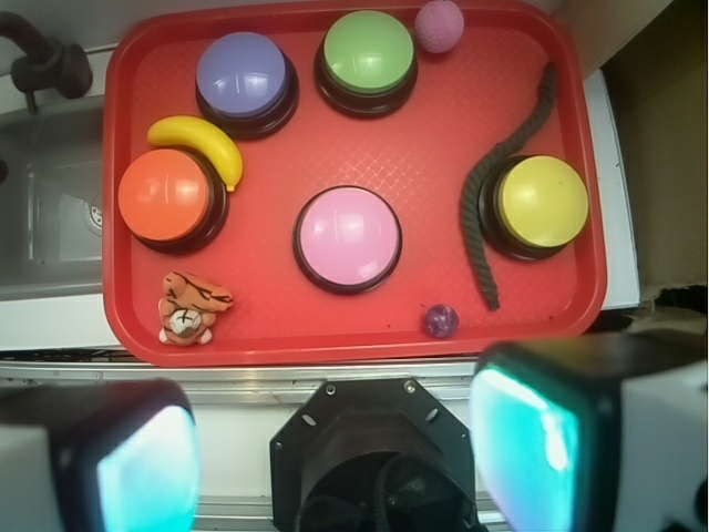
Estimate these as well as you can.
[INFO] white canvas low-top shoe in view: No
[INFO] lavender button (x, y): (244,75)
[INFO] measured distance the spot at pixel (86,188) to the spot at pixel (63,239) (millimetres): 50
